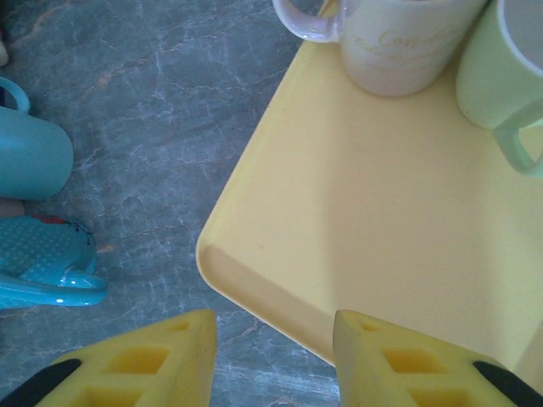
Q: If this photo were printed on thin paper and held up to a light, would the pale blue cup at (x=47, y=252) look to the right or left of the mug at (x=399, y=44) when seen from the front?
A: left
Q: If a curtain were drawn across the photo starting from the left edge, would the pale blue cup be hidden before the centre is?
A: yes
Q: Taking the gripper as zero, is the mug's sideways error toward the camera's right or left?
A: right
